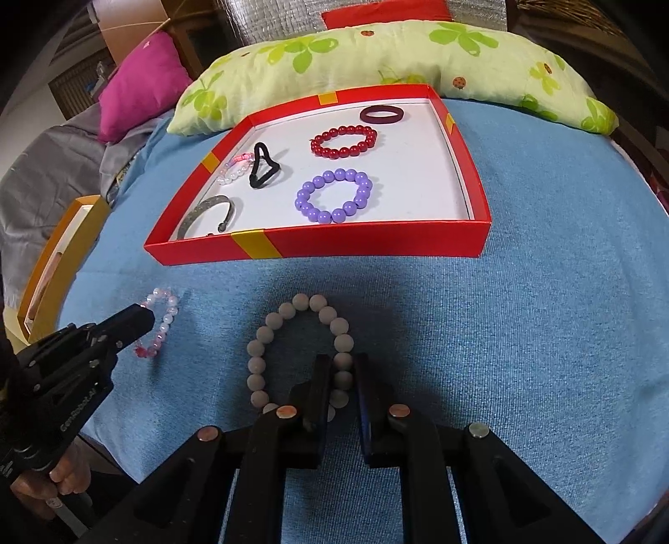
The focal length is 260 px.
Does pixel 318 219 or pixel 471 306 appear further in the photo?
pixel 318 219

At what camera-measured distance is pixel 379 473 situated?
97 mm

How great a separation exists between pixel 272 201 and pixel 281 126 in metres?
0.181

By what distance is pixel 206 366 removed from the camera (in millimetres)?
142

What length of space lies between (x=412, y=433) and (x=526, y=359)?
82 millimetres

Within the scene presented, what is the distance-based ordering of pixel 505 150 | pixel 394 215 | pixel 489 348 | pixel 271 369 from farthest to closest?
pixel 505 150 > pixel 394 215 > pixel 271 369 > pixel 489 348

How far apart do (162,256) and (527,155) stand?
36.3 cm

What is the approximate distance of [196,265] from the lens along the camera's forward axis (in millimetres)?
189

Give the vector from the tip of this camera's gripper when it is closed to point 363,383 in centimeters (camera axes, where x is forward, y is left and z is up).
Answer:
(-3.4, -0.9, 0.3)

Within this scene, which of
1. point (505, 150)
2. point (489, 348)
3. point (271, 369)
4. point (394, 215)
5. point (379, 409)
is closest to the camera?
point (379, 409)

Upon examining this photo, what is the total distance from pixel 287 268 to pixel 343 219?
1.94 inches

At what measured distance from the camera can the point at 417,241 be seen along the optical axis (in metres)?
0.133

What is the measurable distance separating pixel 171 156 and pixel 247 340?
0.535 m

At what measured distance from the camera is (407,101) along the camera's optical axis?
25.3 centimetres

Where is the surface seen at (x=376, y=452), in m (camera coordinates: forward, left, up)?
(0.066, -0.011, -0.046)

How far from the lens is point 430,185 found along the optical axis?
169 millimetres

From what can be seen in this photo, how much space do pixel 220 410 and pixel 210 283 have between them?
0.305ft

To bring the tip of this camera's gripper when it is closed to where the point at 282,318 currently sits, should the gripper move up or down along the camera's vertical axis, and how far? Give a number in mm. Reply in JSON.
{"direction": "up", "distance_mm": 24}

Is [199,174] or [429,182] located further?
[199,174]

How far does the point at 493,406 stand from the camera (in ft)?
0.318

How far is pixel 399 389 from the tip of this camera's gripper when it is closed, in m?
0.033

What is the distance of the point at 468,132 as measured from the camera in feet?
0.681

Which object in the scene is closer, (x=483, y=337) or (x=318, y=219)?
(x=483, y=337)

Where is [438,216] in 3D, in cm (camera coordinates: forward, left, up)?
(15.4, -6.5, 5.1)

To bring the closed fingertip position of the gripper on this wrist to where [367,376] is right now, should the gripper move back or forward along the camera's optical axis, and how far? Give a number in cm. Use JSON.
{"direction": "back", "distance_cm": 3.0}

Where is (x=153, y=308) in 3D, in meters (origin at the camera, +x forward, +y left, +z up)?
(0.179, 0.159, -0.011)

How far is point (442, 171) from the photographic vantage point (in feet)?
0.573
